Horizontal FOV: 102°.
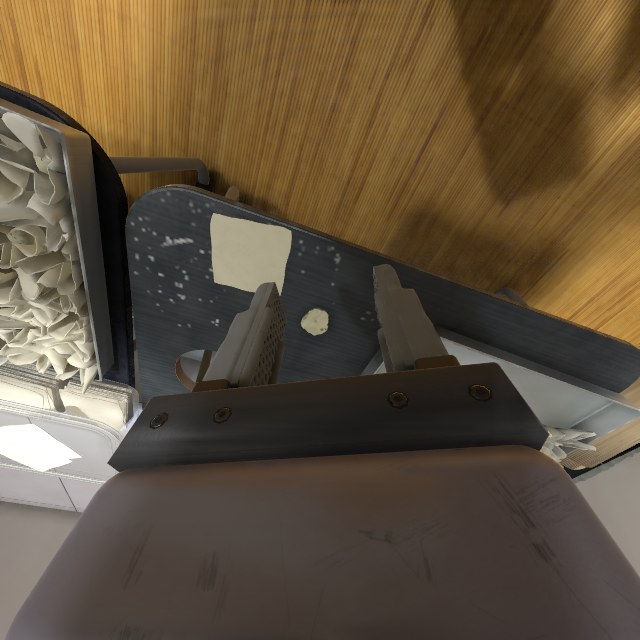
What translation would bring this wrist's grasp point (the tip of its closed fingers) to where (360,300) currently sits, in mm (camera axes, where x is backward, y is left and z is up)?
(-108, -37, 5)

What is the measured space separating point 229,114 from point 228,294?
0.307m

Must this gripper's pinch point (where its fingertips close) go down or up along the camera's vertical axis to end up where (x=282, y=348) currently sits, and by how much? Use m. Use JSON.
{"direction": "down", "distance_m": 0.030}

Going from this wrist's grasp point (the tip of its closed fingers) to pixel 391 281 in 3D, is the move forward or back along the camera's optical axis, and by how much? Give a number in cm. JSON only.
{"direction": "back", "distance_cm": 3.0}

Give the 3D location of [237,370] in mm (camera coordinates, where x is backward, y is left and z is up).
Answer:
(-93, 30, -18)

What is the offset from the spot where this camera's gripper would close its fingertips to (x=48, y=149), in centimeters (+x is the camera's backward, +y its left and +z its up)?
(-1.1, 17.6, 9.3)

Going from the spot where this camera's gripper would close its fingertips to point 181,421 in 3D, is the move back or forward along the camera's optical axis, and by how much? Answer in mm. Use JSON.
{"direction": "back", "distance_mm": 87}

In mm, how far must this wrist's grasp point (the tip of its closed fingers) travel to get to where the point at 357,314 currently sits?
124

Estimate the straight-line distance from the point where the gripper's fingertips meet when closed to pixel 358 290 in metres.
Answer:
0.108

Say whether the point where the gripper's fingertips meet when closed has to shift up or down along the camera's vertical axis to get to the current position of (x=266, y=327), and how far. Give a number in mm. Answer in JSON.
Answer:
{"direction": "down", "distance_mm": 18}

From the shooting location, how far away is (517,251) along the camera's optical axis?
49.2 cm

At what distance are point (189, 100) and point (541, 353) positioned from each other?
57.3 cm

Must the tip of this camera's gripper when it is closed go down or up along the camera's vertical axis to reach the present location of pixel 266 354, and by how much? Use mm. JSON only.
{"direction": "down", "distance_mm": 31}

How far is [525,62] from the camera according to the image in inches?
13.51

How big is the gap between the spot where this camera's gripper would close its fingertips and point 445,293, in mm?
156

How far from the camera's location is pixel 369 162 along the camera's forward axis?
414mm

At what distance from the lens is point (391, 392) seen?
0.061 metres

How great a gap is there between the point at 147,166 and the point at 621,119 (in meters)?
0.650

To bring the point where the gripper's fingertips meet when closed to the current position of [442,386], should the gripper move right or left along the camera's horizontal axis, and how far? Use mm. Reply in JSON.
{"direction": "right", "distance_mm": 24}

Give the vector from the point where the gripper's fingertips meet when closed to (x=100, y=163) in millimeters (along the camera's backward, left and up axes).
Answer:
(-44, 171, 104)
